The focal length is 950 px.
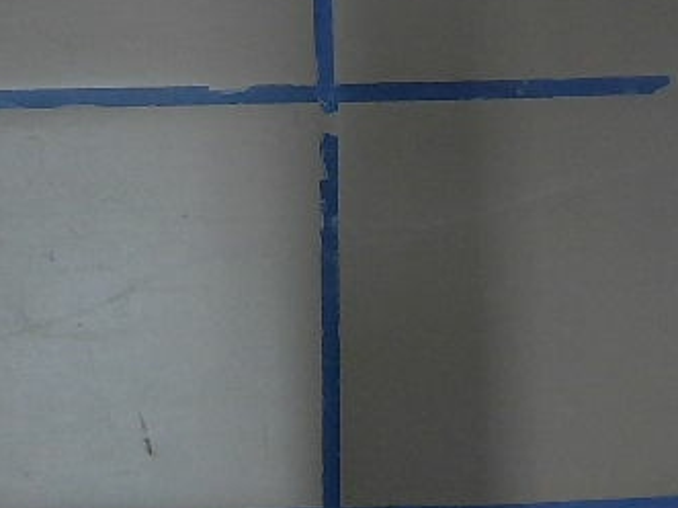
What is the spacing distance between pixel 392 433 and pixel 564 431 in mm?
97

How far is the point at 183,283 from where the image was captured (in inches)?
20.32

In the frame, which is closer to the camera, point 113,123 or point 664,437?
point 113,123

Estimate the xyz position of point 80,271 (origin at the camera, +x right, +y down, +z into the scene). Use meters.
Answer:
(-0.140, 0.010, 0.509)

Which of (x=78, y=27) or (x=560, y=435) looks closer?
(x=78, y=27)

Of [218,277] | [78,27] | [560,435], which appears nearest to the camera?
[78,27]

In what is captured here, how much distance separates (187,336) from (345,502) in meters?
0.131

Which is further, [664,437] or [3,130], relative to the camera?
[664,437]

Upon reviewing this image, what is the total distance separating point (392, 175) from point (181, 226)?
0.118 metres

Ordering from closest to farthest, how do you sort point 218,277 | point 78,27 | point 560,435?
1. point 78,27
2. point 218,277
3. point 560,435

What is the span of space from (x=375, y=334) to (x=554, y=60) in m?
0.177

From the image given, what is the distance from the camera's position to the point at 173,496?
538 mm

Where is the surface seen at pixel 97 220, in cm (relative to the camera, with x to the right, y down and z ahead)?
(-13.1, -1.8, 50.5)

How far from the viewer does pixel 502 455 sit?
1.813 ft

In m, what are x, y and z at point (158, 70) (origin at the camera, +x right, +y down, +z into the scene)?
(-0.095, -0.097, 0.494)

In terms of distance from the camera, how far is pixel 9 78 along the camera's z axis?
0.487 meters

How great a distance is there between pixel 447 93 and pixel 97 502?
299mm

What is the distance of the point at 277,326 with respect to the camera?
526mm

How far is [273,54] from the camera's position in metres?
0.499

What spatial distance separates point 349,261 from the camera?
52.3cm

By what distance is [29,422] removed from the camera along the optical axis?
0.522 meters

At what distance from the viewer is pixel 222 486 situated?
0.539 meters

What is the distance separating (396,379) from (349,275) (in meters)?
0.065
